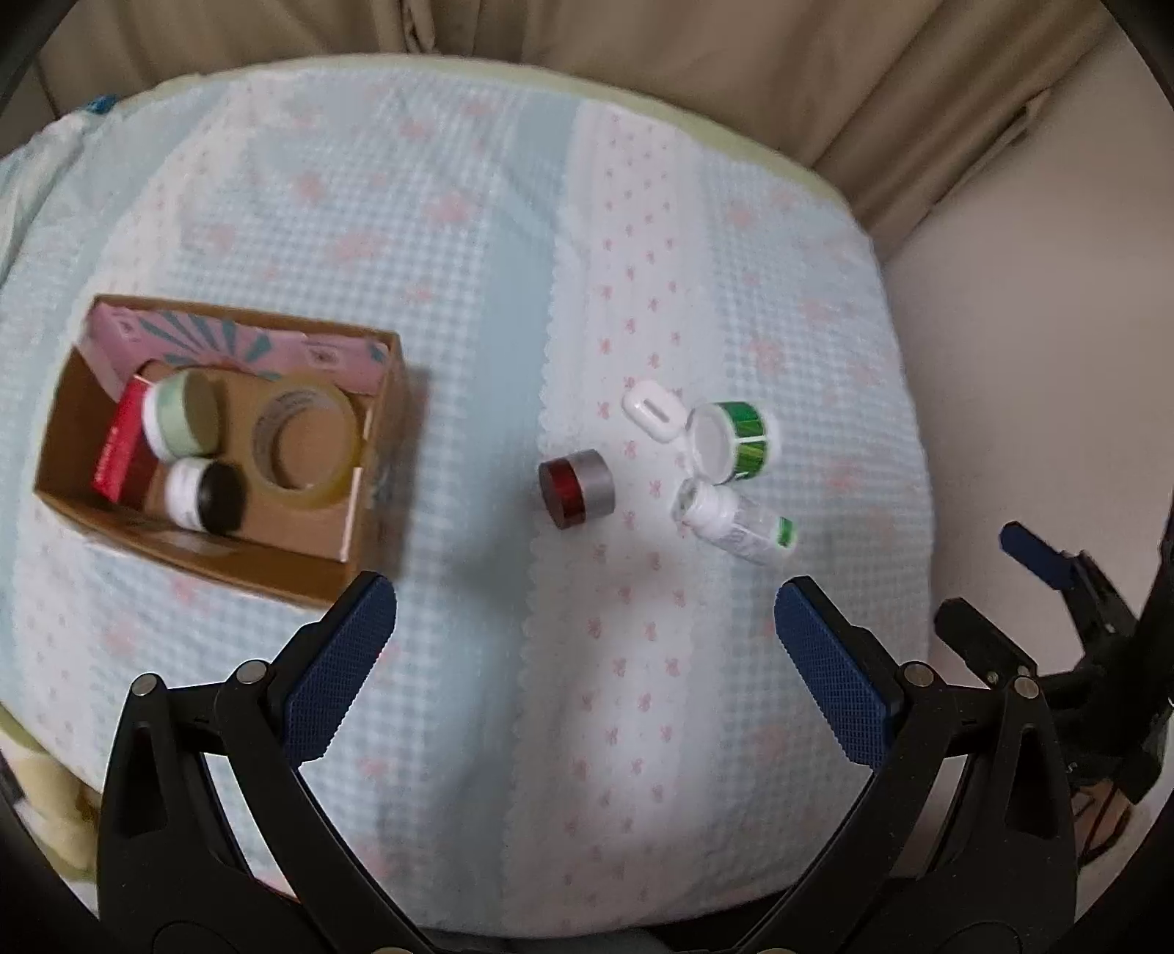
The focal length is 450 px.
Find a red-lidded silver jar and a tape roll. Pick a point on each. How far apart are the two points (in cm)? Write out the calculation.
Red-lidded silver jar: at (577, 487), depth ≈ 25.9 cm
Tape roll: at (308, 447), depth ≈ 25.6 cm
Gap across the image ≈ 17.9 cm
Depth gap = 25.9 - 25.6 = 0.3 cm
Distance = sqrt(gap across the image^2 + depth gap^2) = sqrt(17.9^2 + 0.3^2) = 17.9 cm
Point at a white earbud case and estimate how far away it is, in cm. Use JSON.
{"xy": [653, 406], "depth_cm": 33.0}
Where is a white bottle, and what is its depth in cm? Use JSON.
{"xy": [737, 522], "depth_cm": 29.6}
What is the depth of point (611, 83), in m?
0.510
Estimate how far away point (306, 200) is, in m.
0.301
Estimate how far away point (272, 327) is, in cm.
21.7
